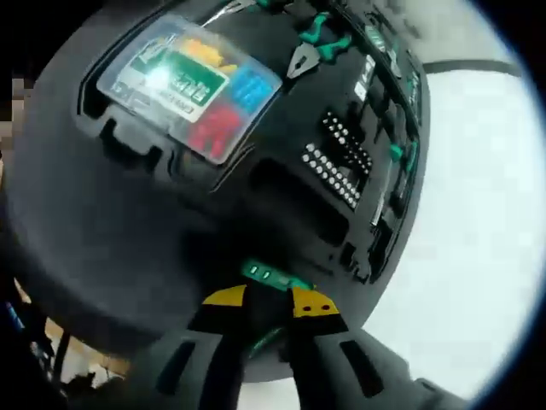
Q: When you look at this photo, can you tell me which of the two, the surface at (336, 165) or the surface at (156, 155), is positioned farther away from the camera that took it?
(A) the surface at (336, 165)
(B) the surface at (156, 155)
A: A
Q: How do the surface at (322, 108) and the surface at (220, 99) compare, which is closer to the camera?
(A) the surface at (322, 108)
(B) the surface at (220, 99)
A: B
Q: Estimate the depth separation of the surface at (351, 211) relative to the surface at (182, 116).
(A) 4.8 centimeters
(B) 7.4 centimeters
(C) 3.0 centimeters
A: B
Q: Estimate depth: the surface at (228, 115).
(A) 5.3 centimeters
(B) 9.5 centimeters
A: B
